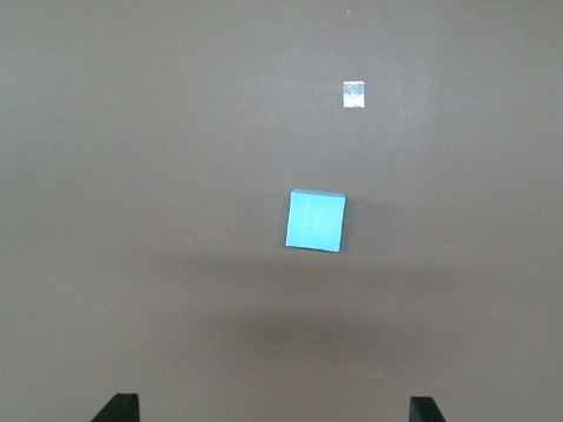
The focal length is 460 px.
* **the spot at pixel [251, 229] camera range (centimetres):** 56
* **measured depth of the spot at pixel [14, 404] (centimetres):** 62
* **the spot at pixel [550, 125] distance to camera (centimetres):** 51
